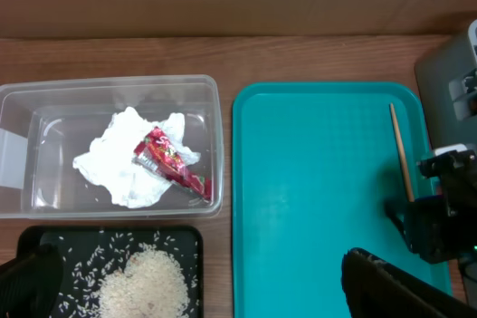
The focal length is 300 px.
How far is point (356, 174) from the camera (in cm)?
46.3
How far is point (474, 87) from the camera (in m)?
0.399
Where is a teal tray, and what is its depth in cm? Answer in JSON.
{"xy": [318, 176], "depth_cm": 46.5}
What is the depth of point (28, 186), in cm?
46.2
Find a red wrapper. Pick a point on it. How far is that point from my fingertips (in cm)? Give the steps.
Where the fingertips would meet: pixel (200, 259), depth ≈ 9.5 cm
Red wrapper: pixel (157, 156), depth ≈ 42.8 cm
Ahead = object depth - fingertip depth = 42.8 - 9.5 = 33.3 cm
Right of the fingertips ≈ -6.6 cm
Down from the fingertips ≈ -3.3 cm
Total distance = √(ahead² + right² + down²) = √(33.3² + (-6.6)² + (-3.3)²) = 34.1 cm
